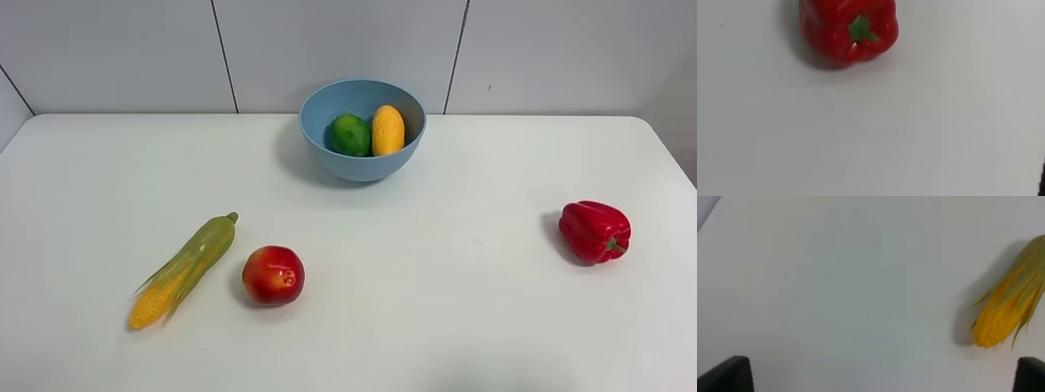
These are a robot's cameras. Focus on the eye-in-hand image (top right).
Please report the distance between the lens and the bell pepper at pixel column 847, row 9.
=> 0.418 m
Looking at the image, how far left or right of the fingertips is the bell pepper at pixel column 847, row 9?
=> right by 0.019 m
